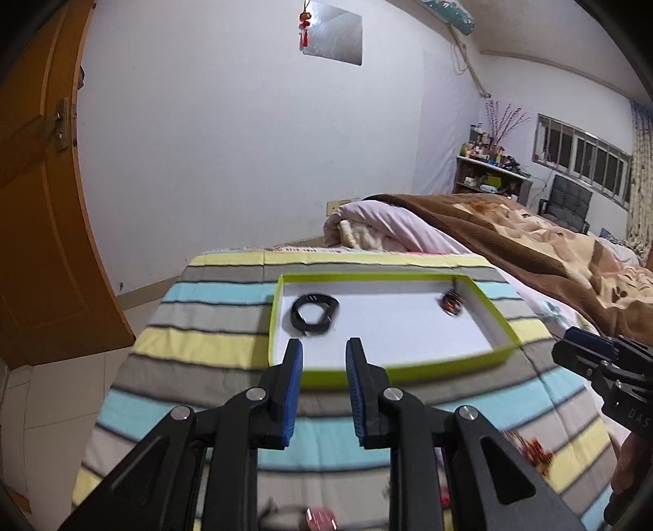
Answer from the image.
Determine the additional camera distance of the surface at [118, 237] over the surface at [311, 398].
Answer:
66.3 centimeters
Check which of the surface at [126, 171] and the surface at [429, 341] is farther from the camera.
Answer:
the surface at [126, 171]
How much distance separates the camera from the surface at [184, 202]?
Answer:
99.5 centimeters
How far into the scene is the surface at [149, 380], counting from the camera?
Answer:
19.8 centimeters
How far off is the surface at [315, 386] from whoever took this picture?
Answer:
21.2 centimeters
